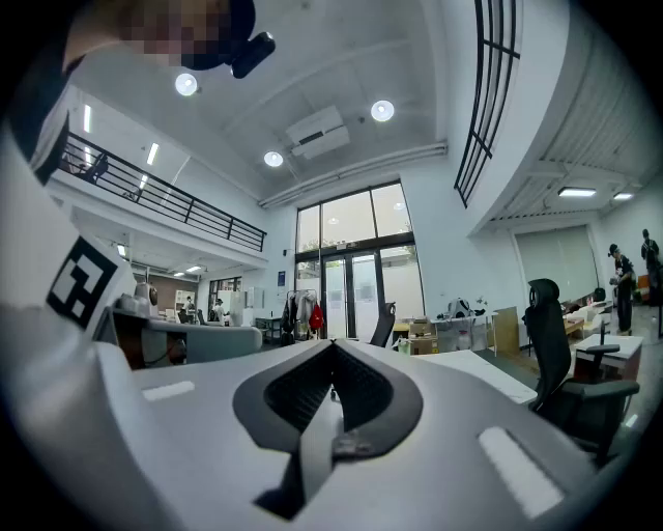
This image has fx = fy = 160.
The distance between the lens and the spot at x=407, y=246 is 3.64 metres.
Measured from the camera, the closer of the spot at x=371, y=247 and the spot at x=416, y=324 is the spot at x=416, y=324.
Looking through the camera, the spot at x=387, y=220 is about 3.95 metres away.
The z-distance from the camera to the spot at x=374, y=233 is 4.05 metres.
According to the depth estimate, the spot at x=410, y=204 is 3.43 metres from the camera.
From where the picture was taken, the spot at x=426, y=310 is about 2.88 metres away.
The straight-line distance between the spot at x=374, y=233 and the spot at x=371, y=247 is 0.39 metres.
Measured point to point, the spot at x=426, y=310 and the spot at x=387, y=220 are 2.42 metres apart.
